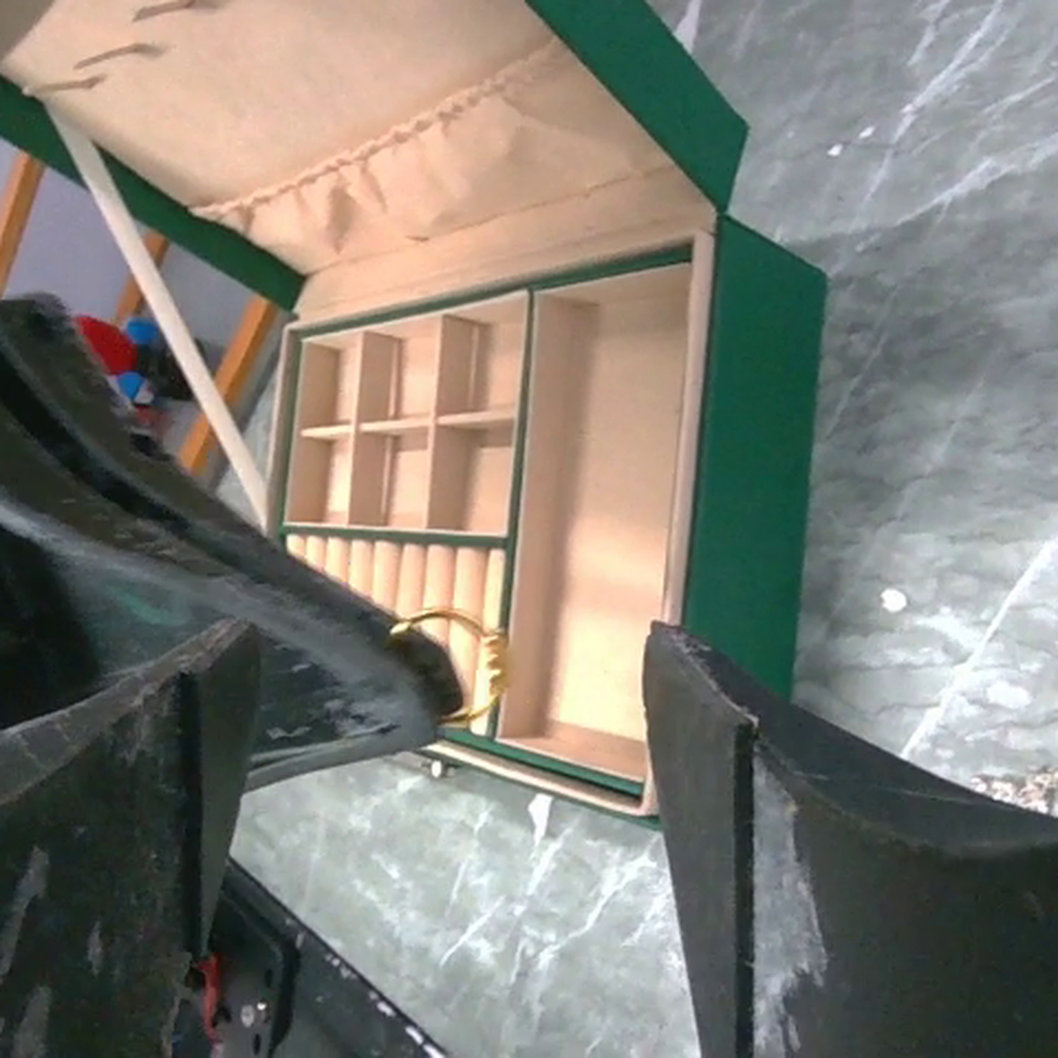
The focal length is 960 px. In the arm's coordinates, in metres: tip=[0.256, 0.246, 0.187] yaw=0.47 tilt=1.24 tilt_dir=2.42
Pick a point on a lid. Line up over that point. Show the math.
Lid: pixel (331, 133)
Spot straight below the gripper: (940, 678)
Offset right in the picture ≈ -0.131 m
Offset up in the picture ≈ 0.180 m
Picture right, in the arm's axes = (cos(yaw), sin(yaw)) = (cos(0.47), sin(0.47)) = (0.892, 0.453)
Picture up, in the arm's axes = (-sin(yaw), cos(yaw)) = (-0.453, 0.892)
Move = offset right * picture right + offset up * picture up = -0.131 * (0.892, 0.453) + 0.180 * (-0.453, 0.892) = (-0.198, 0.101) m
Goal = tip + move = (0.256, 0.246) + (-0.198, 0.101) = (0.058, 0.347) m
Length of the move = sqrt((-0.198)^2 + 0.101^2) = 0.222 m
Lined up before the move (within 0.02 m)? 0.222 >= 0.02, so no
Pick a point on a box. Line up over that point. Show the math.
Box: pixel (441, 166)
Spot straight below the gripper: (940, 678)
Offset right in the picture ≈ -0.101 m
Offset up in the picture ≈ 0.163 m
Picture right, in the arm's axes = (cos(yaw), sin(yaw)) = (cos(0.47), sin(0.47)) = (0.892, 0.453)
Picture up, in the arm's axes = (-sin(yaw), cos(yaw)) = (-0.453, 0.892)
Move = offset right * picture right + offset up * picture up = -0.101 * (0.892, 0.453) + 0.163 * (-0.453, 0.892) = (-0.164, 0.100) m
Goal = tip + move = (0.256, 0.246) + (-0.164, 0.100) = (0.092, 0.346) m
Length of the move = sqrt((-0.164)^2 + 0.100^2) = 0.192 m
Lined up before the move (within 0.02 m)? 0.192 >= 0.02, so no
